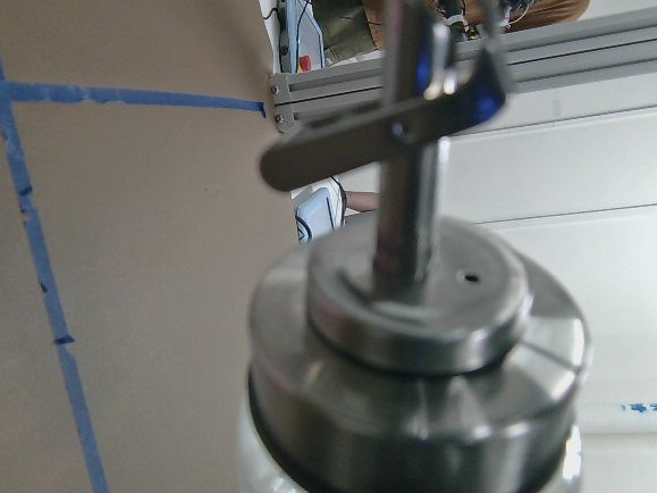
point (280, 2) to point (531, 468) depth separation = 86.6 cm.
point (104, 170) camera range = 31.8 cm.
distance from camera to point (131, 21) = 35.8 cm.
further back: point (187, 36) or point (555, 310) = Point (187, 36).
sensor-to-point (193, 293) distance = 40.5 cm.
